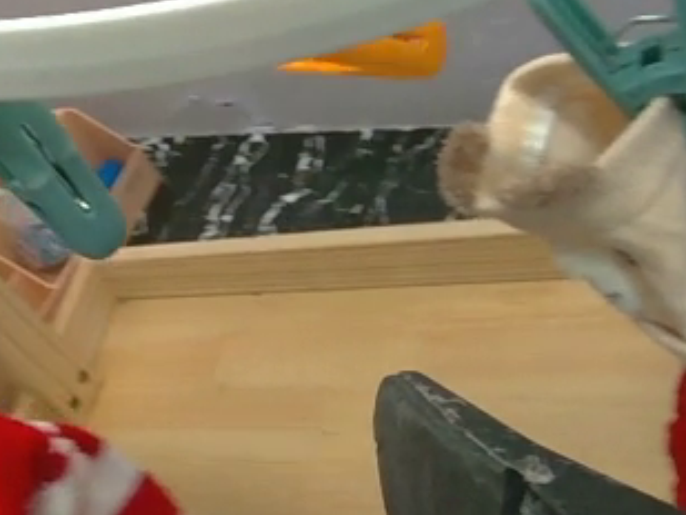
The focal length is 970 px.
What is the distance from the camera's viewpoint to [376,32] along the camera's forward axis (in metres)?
0.166

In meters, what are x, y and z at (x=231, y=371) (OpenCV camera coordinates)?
(-0.081, 0.082, 0.683)

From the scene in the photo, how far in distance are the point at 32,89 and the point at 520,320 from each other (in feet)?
1.667

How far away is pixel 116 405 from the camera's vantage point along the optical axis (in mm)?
695

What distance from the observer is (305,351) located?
0.676m

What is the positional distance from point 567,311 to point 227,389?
0.752 feet

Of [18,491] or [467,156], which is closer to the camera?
[18,491]

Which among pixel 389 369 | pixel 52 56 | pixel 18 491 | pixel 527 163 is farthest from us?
pixel 389 369

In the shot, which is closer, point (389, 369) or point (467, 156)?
point (467, 156)

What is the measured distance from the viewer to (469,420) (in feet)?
0.387

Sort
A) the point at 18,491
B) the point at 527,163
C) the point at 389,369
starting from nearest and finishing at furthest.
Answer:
the point at 18,491, the point at 527,163, the point at 389,369

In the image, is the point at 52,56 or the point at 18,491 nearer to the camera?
the point at 52,56

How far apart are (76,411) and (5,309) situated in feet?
0.358

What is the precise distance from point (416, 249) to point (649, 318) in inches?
16.73

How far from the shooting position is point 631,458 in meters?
0.562

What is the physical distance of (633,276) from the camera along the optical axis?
233 mm

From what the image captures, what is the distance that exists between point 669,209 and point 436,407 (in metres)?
0.116

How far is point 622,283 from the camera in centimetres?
23.7

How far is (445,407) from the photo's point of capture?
123 millimetres

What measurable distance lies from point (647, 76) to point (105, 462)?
145mm

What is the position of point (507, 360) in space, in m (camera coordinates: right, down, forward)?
(0.098, 0.065, 0.626)

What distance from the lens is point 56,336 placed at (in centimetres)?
66.4

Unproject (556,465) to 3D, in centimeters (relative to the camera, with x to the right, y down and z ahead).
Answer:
(2.1, 2.2, 10.5)
